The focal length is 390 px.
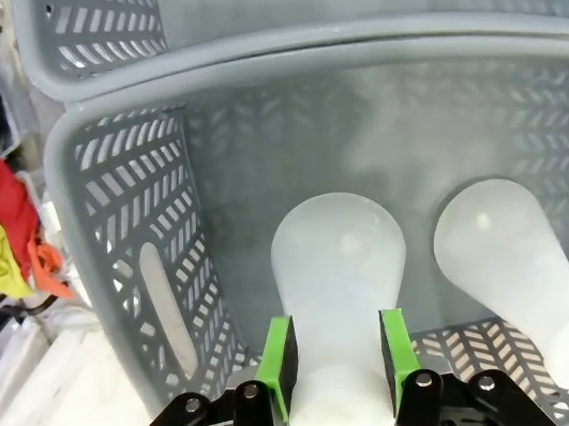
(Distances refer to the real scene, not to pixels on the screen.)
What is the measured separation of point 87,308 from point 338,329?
1493mm

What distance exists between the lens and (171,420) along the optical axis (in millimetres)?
91

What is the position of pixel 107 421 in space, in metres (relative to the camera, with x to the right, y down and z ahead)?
(-0.669, 0.763, 1.199)

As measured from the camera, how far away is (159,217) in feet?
0.653

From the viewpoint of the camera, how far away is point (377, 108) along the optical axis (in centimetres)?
22.8

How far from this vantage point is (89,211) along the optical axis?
140 millimetres

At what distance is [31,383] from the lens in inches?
43.52

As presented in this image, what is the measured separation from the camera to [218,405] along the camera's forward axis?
0.327ft

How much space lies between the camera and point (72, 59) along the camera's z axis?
12.8 cm

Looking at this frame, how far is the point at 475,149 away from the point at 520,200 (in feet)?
0.148

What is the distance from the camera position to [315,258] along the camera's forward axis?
7.42 inches

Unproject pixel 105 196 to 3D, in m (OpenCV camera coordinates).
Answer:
(-0.075, -0.008, 0.152)

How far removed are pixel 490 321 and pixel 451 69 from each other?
201mm

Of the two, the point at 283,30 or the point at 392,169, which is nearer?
the point at 283,30

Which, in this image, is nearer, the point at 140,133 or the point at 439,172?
the point at 140,133

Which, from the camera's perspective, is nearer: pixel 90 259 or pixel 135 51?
pixel 90 259

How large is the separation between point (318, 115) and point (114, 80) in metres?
0.144

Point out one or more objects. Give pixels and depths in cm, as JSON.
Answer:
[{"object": "flask", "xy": [338, 257], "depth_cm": 18.5}]
